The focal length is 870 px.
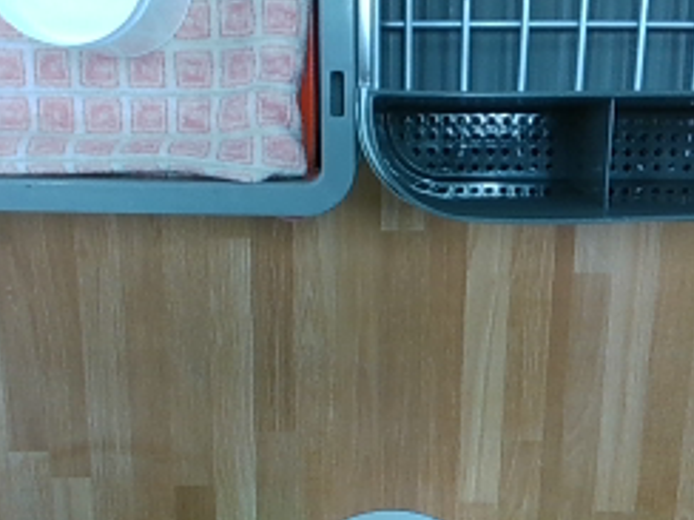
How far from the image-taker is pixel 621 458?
1.865ft

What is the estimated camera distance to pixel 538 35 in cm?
46.8

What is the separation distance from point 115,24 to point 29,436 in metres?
0.334

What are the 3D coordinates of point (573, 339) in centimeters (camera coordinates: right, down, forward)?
(14.4, 5.1, 54.8)

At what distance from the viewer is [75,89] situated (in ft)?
1.406

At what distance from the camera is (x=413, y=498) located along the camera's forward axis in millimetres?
579

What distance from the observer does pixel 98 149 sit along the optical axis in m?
0.419

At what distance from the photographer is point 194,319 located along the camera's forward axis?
55.6 cm

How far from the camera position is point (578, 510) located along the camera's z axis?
1.899 feet

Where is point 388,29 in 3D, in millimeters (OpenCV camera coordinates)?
(22, -122, 467)

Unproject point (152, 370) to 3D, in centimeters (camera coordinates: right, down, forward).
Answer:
(-12.5, 7.2, 56.5)

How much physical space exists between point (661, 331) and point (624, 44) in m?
0.185

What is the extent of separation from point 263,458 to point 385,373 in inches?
3.98

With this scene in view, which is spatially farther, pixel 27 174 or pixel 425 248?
pixel 425 248

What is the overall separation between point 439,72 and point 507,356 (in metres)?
0.188

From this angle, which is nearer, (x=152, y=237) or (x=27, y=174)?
(x=27, y=174)

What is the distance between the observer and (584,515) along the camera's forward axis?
58.0cm

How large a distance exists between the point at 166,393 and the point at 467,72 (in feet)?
0.917

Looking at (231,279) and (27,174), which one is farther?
(231,279)

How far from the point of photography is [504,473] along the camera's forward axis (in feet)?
1.879

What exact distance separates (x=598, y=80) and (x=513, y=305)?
148mm
